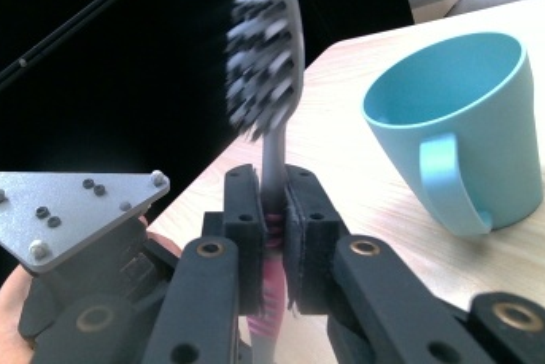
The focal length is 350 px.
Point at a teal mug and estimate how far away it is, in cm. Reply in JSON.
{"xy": [461, 126], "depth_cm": 16.8}
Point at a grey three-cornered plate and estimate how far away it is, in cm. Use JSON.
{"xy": [51, 204], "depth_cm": 13.8}
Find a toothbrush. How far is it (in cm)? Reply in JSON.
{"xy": [266, 78], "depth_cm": 7.9}
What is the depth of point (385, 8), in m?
1.267
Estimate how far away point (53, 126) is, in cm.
107.3
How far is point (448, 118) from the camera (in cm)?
16.7
